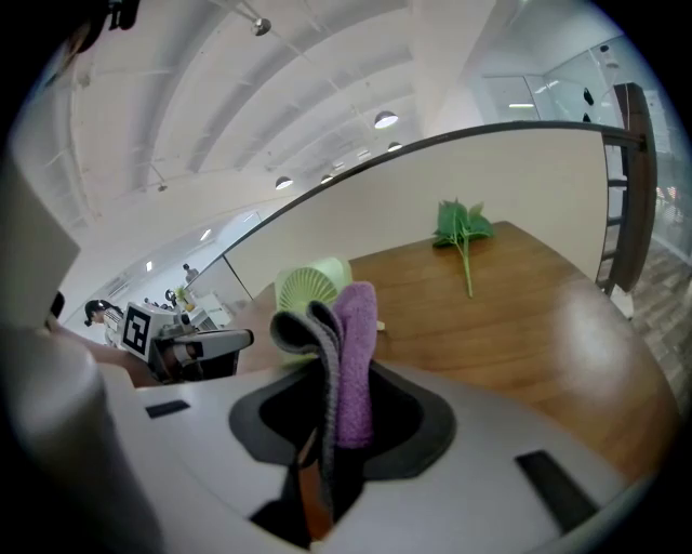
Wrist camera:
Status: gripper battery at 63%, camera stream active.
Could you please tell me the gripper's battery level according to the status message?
The gripper battery is at 63%.
What distance is there between the cloth located at column 353, row 356 and the fan located at column 307, row 286 in inches? Format: JSON
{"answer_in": 4.6}
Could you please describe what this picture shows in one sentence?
A wrist or gripper camera looks over a wooden table in a bright, white-ceilinged room, with folded grey and purple fabric in front of a pale green fan and a leafy green sprig further back.
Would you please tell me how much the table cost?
Sorry, the photo can't show that.
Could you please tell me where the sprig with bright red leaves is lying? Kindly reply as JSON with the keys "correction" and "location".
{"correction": "The sprig's leaves are green, not red.", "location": "on the wooden table, near the partition"}
